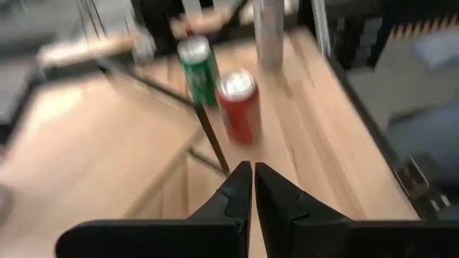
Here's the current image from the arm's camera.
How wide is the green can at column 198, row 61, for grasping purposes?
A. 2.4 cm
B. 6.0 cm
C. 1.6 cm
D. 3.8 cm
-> B
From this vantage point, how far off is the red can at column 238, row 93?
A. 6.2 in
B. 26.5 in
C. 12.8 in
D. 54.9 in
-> C
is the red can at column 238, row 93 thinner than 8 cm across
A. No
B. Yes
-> B
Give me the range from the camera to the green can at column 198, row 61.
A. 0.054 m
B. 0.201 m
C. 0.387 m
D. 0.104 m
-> C
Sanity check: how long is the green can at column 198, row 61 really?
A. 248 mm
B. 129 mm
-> B
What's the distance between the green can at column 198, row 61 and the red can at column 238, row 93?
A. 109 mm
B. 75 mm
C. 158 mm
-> A
